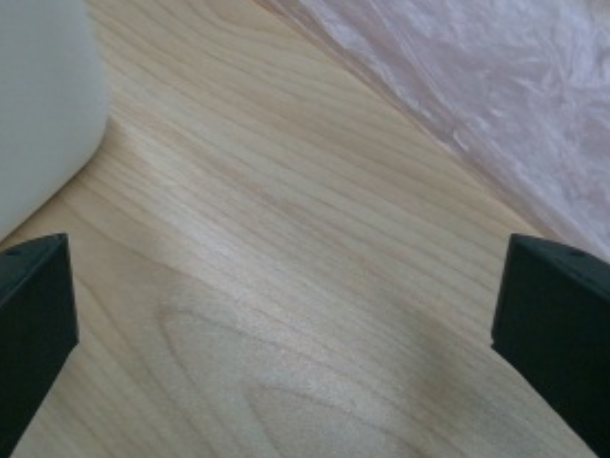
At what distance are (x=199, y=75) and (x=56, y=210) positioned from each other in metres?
0.063

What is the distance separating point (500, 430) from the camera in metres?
0.115

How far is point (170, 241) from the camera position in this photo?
12.6 centimetres

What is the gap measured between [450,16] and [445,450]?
0.144m

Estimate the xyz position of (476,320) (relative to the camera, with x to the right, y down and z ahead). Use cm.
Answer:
(4.3, 2.3, 12.7)

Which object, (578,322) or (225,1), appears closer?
(578,322)

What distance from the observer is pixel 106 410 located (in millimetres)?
105

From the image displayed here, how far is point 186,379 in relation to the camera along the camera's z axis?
0.111 meters

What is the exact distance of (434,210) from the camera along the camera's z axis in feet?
0.458

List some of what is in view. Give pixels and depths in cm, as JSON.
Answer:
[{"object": "pink bag", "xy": [538, 100], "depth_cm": 16.3}]

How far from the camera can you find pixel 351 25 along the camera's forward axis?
0.562ft

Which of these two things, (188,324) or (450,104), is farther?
(450,104)

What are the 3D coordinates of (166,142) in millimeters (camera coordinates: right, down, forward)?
(-42, -26, 140)

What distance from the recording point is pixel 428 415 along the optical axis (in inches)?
4.51

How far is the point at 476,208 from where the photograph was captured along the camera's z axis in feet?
0.464

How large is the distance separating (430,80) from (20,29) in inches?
4.84

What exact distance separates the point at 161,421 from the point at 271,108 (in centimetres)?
9.6

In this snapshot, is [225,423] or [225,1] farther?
[225,1]
